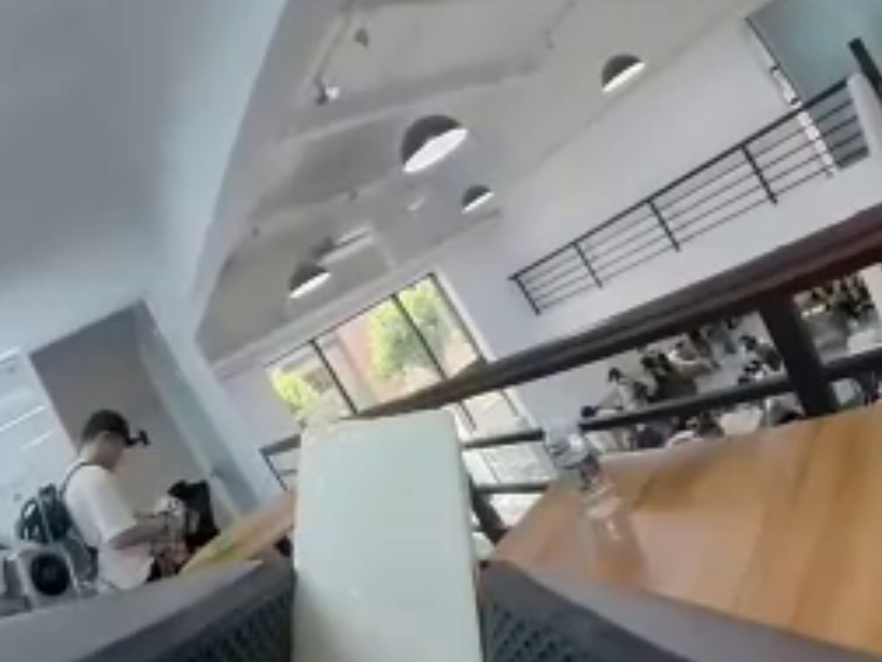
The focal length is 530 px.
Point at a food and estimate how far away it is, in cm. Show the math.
Pixel: (393, 558)
Opposite edges: (295, 563), (477, 556)
Apparent size = √((477 - 295)² + (563 - 556)²) = 182 px
Real size ≈ 3.8 cm
Depth = focal length × real size / apparent size = 530 × 3.8 / 182 = 11.1 cm
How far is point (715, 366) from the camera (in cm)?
462.3
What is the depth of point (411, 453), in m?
0.108
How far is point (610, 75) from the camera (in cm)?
458.7
